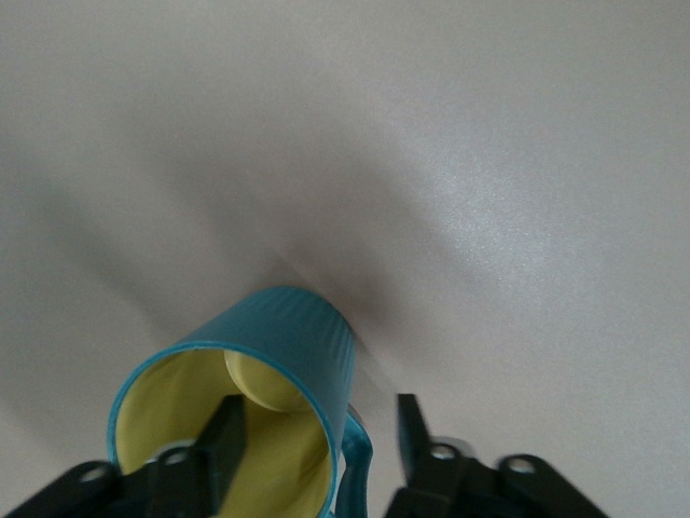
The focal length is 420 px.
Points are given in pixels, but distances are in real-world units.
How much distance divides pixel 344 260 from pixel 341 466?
116 millimetres

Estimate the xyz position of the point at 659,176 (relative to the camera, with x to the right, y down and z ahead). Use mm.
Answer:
(144, -39, 191)

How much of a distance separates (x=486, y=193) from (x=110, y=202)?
0.195 meters

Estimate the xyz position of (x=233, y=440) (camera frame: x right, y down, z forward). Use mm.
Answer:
(-39, 62, 143)

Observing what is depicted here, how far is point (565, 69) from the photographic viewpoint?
188 millimetres

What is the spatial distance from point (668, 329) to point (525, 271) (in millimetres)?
75

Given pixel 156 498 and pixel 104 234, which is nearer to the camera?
pixel 156 498

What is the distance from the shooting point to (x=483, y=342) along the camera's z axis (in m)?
0.213

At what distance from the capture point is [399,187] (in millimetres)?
205

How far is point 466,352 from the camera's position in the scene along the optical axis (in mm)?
215

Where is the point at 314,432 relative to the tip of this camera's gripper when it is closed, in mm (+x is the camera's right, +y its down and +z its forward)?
(-5, 23, 37)

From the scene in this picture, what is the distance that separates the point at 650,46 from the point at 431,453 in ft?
0.646

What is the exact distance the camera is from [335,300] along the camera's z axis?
21.9cm

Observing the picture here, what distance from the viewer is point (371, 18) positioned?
7.60 inches

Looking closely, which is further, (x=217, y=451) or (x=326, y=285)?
(x=326, y=285)

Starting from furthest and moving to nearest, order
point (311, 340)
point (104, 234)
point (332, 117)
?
1. point (104, 234)
2. point (332, 117)
3. point (311, 340)

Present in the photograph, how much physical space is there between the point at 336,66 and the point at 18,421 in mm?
277

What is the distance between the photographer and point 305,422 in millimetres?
210

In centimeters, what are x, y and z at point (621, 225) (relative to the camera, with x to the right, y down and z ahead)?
(13.0, -1.7, 19.7)

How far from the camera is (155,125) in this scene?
21.2cm

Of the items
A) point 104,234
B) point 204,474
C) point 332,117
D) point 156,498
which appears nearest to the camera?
point 156,498

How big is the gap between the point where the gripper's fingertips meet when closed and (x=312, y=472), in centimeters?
3.0

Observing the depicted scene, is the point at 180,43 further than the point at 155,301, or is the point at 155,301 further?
the point at 155,301

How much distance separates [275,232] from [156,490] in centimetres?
13.7

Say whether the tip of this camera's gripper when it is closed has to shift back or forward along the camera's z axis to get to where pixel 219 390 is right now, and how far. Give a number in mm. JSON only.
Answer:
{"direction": "forward", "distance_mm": 48}

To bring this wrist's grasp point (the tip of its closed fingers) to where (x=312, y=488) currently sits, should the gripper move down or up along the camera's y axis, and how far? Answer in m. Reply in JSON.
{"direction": "down", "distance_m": 0.031}

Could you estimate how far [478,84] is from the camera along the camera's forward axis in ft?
0.633
